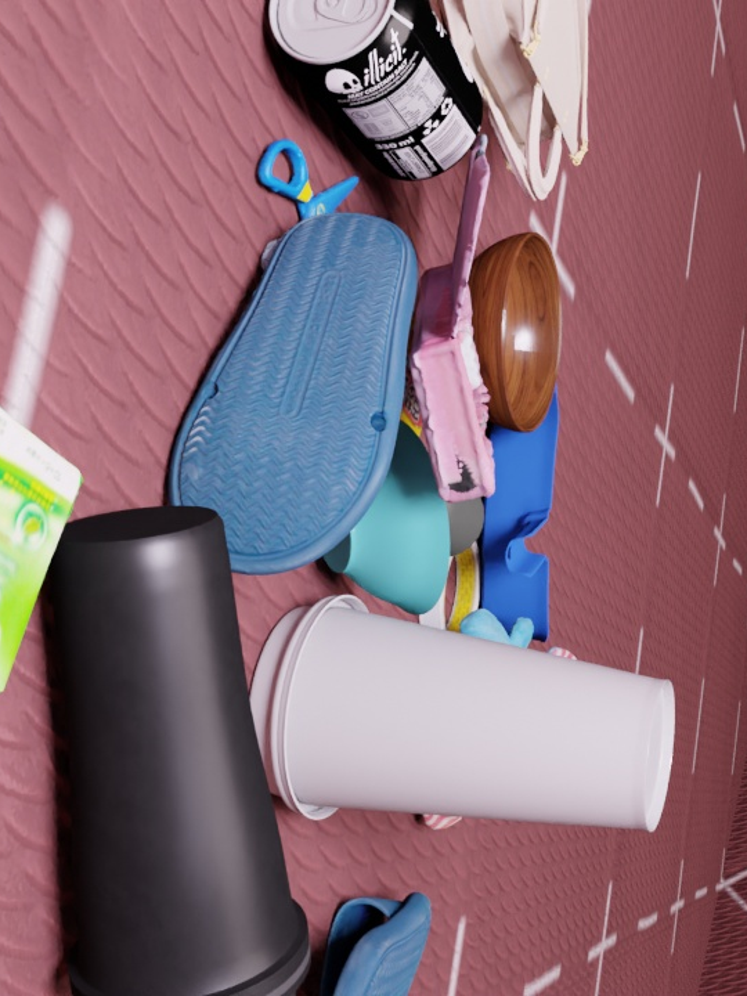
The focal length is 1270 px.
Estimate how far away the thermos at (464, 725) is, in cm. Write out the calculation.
Opposite edges: (251, 704), (675, 717)
Real size parallel to the image plane: about 24.1 cm
Apparent size = sqrt((675 - 251)^2 + (717 - 704)^2) = 424 px
Distance from the camera = focal length * real size / apparent size = 1270 * 24.1 / 424 = 72.2 cm
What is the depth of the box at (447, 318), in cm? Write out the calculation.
Opposite edges: (475, 142), (482, 499)
Real size parallel to the image plane: about 21.0 cm
Apparent size = sqrt((482 - 475)^2 + (499 - 142)^2) = 357 px
Distance from the camera = focal length * real size / apparent size = 1270 * 21.0 / 357 = 74.7 cm
